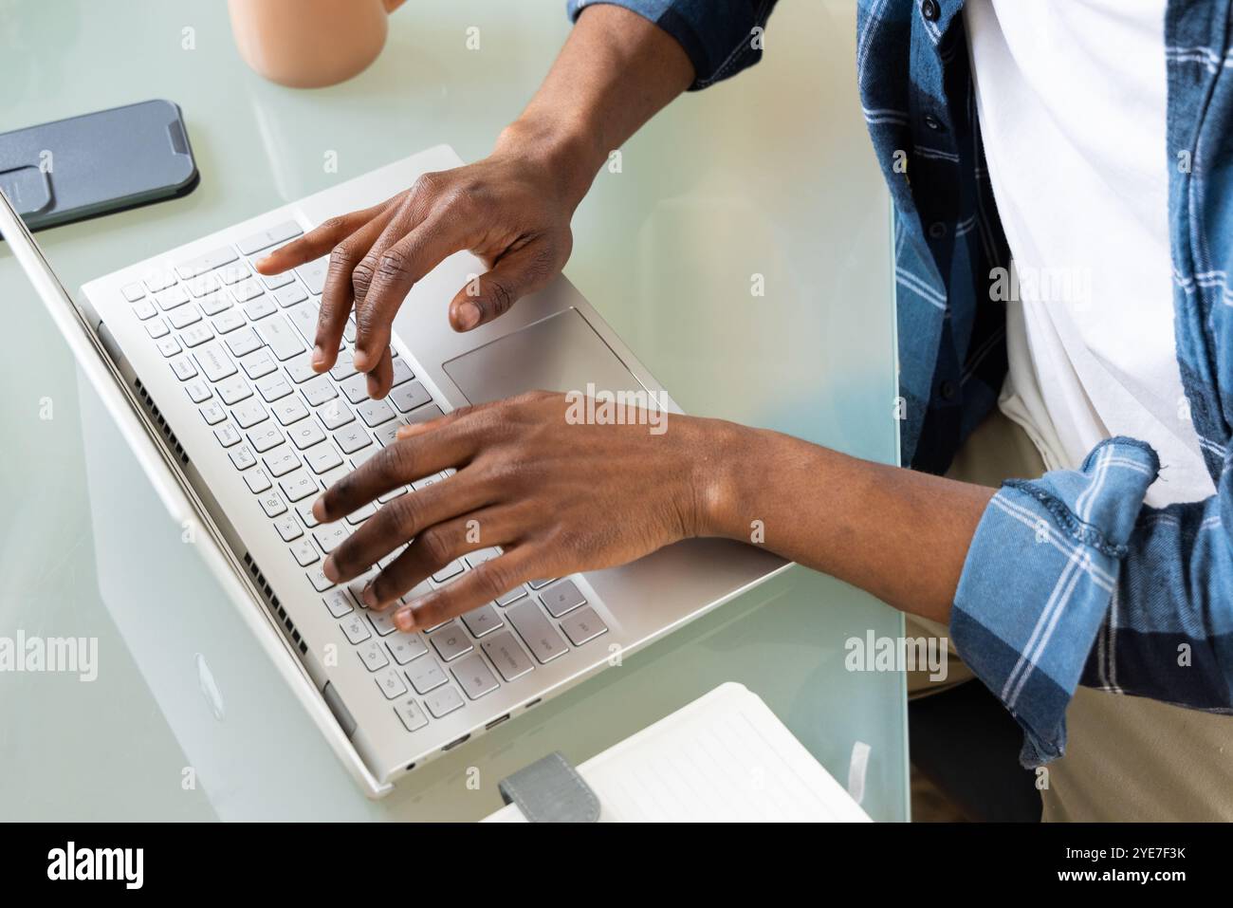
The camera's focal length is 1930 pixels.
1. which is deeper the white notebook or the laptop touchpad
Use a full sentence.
When the white notebook and the laptop touchpad are compared by camera distance, the farther is the laptop touchpad.
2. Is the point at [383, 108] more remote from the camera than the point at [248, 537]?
yes
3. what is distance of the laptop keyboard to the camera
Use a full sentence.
The laptop keyboard lies at roughly 1152 mm from the camera.
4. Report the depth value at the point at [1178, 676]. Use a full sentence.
Relative to the camera, the point at [1178, 676] sits at a depth of 1084 mm.
